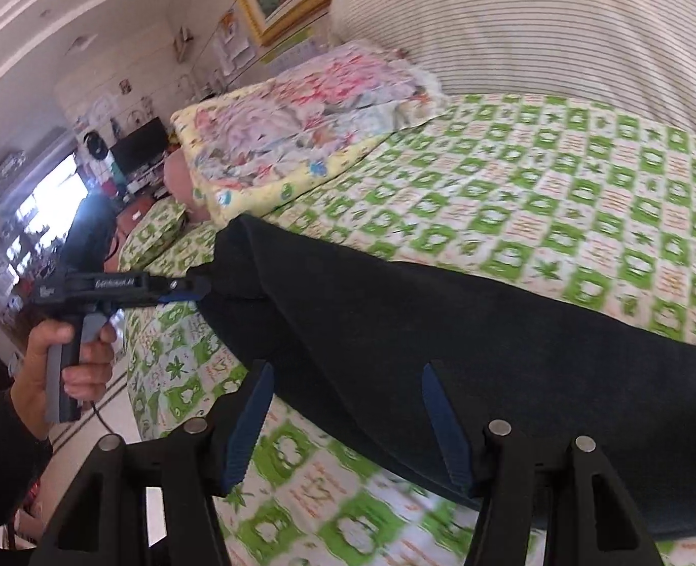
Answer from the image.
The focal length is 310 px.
[request] how far away is the spot at (578, 94) from the camera in this shot
[reply] Looks like 310 millimetres.
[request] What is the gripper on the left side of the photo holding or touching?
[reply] It is gripping one end of the dark garment on the bed.
[request] What's the distance from my viewpoint to the spot at (196, 173)?
[reply] Roughly 475 millimetres from the viewpoint.
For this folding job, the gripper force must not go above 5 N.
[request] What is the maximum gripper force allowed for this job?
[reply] 5 N
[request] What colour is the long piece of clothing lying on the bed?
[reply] Black
[request] Along the viewing direction, how far away is the spot at (550, 419)?
[reply] Estimated at 134 millimetres.
[request] Is the spot at (211, 244) more in the foreground than the pants at (451, 346)?
[reply] no
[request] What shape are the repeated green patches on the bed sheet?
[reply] Roughly square
